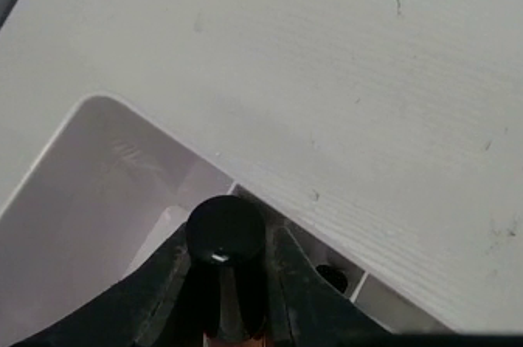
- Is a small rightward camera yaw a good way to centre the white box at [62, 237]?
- No.
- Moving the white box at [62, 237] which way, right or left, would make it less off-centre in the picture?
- Right.
